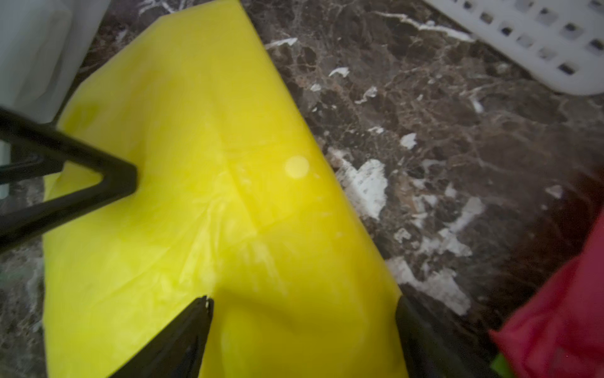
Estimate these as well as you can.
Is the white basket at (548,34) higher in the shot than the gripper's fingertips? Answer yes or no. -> Yes.
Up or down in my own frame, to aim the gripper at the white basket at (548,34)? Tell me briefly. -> Go up.
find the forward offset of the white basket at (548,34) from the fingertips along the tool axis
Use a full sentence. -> Ignoring sideways offset, the white basket at (548,34) is ahead of the fingertips along the tool axis by 5.0 centimetres.
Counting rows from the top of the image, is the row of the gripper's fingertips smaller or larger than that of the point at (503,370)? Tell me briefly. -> The row number is smaller for the gripper's fingertips.
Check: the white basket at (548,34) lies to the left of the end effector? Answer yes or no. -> no
